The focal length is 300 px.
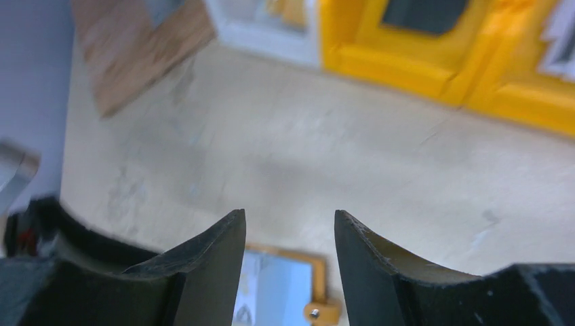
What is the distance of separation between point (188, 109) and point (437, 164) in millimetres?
314

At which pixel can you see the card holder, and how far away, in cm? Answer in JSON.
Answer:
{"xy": [319, 272], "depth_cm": 31.0}

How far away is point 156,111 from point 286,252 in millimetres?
280

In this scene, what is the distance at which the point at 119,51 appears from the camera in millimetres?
443

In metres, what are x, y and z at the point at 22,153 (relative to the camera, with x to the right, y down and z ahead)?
(-0.177, -0.009, 0.189)

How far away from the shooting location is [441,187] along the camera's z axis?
0.863 feet

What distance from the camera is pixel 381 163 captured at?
286mm

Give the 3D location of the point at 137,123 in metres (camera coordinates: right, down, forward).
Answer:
(-0.240, -0.067, 0.451)

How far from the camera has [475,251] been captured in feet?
0.828

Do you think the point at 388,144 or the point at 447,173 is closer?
the point at 447,173

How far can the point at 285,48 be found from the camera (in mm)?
274

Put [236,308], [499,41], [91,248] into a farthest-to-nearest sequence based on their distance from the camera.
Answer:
[236,308] > [91,248] > [499,41]

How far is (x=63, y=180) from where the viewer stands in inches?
22.00

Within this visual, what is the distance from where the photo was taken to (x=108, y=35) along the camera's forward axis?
0.455 meters

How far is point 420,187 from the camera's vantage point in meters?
0.271

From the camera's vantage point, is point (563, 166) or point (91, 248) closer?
point (563, 166)

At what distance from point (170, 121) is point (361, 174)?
281 millimetres

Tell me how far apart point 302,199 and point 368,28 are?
0.182 m
